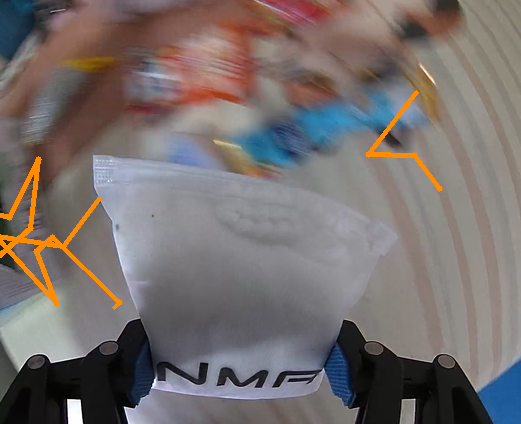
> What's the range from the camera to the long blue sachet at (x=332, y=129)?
17.9 cm.
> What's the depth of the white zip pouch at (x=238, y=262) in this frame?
8.3 cm.
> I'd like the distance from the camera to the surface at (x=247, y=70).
18.5 cm.
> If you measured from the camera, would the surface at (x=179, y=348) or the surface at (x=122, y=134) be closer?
The surface at (x=179, y=348).
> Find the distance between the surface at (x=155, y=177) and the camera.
7.9 cm.
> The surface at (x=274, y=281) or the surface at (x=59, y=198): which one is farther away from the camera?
The surface at (x=59, y=198).
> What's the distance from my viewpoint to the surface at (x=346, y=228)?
9.2 cm.
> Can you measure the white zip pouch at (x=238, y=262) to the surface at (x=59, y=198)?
25.7 cm.
